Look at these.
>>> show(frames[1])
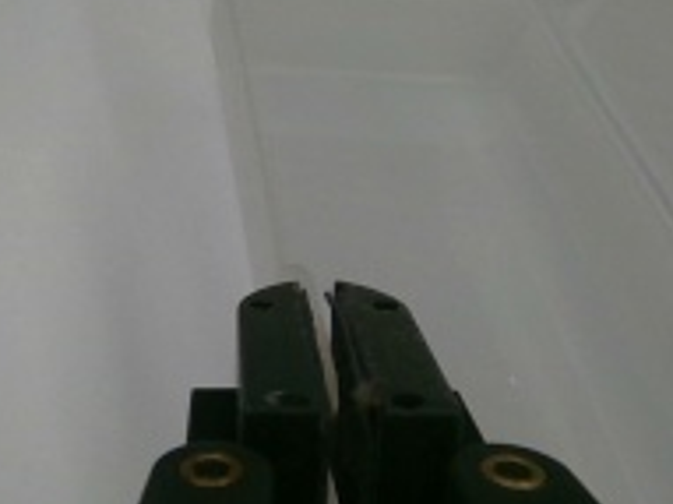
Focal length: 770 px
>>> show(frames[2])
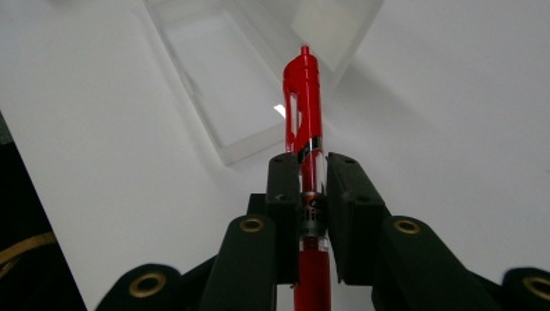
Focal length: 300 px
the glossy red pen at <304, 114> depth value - 11.1 centimetres
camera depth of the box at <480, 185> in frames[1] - 16.2 centimetres
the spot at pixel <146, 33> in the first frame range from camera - 22.0 centimetres
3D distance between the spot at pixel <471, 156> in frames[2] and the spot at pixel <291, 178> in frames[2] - 16.3 centimetres
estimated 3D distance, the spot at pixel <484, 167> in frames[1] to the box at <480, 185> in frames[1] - 0.5 centimetres
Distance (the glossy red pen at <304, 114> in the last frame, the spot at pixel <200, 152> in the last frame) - 11.2 centimetres
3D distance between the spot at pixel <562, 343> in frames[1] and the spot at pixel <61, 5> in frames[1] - 16.8 centimetres
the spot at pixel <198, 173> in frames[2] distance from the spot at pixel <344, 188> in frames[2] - 13.5 centimetres
